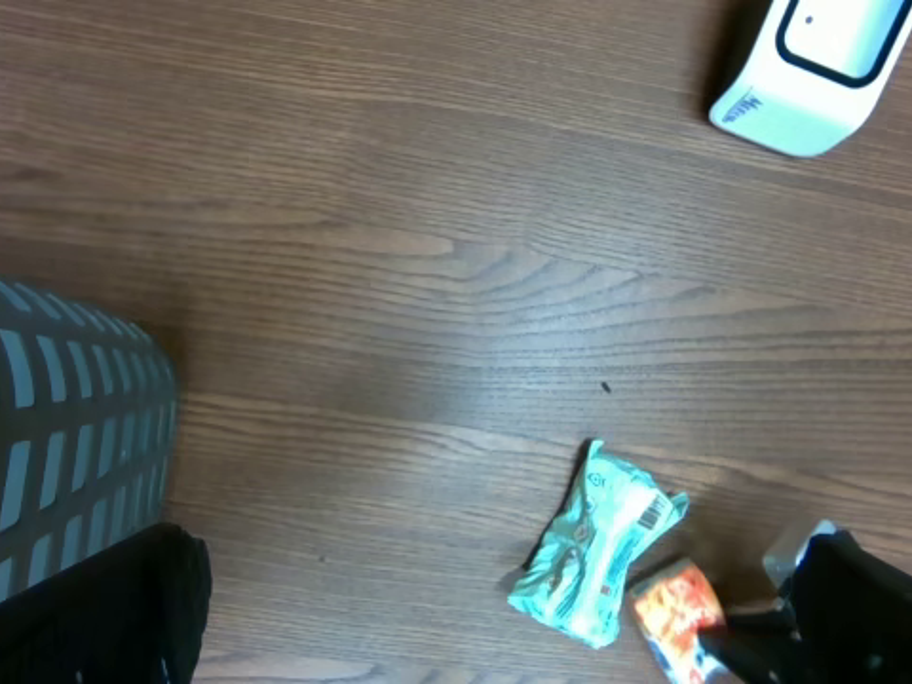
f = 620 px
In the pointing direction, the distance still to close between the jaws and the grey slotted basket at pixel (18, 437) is 8.2 cm.
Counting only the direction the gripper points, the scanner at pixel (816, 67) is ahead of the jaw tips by 34.1 cm.
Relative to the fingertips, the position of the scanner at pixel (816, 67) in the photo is higher.
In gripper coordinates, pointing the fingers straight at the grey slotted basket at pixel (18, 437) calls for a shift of 14.4 cm to the left and 3.4 cm down.
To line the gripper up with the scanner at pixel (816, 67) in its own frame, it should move 19.5 cm to the right and 5.9 cm up.
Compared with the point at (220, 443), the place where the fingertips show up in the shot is lower.
